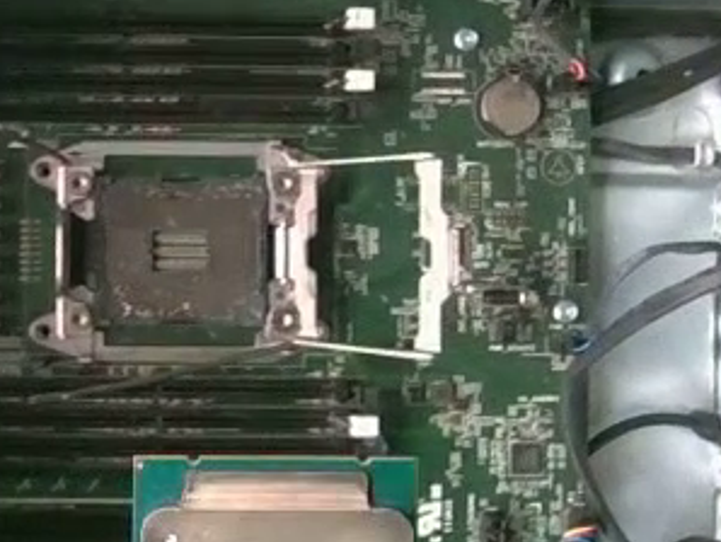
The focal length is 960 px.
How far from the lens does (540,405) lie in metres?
0.352

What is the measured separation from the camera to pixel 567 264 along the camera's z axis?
34.9cm

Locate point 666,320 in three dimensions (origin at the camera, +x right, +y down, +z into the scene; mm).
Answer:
(111, 18, 371)

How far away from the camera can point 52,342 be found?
12.64 inches

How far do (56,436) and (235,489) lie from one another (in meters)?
0.191

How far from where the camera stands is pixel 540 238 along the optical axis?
35.0 centimetres

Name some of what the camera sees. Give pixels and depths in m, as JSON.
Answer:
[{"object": "socket", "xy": [170, 257], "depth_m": 0.325}]

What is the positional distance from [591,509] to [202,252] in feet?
0.533

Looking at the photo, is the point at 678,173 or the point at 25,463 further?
the point at 678,173

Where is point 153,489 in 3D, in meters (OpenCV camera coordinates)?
(-0.032, 0.034, 0.147)

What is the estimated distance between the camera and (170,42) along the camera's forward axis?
32.4 centimetres

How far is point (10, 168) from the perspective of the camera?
319 mm

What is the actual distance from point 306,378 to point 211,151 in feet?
0.280

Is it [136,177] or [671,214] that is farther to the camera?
[671,214]

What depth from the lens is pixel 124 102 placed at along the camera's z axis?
0.323m

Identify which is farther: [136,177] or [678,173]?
[678,173]

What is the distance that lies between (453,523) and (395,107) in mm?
148

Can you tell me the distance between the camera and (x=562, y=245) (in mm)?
351
